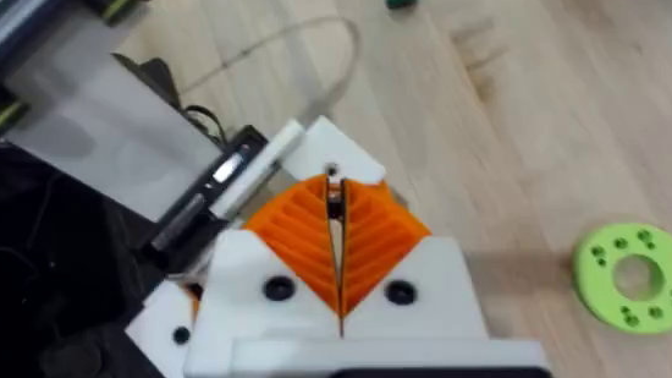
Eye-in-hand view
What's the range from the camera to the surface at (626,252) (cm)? 37.0 cm
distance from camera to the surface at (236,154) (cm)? 25.1 cm
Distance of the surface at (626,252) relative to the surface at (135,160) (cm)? 37.5 cm
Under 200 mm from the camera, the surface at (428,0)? no
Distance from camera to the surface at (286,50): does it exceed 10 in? yes
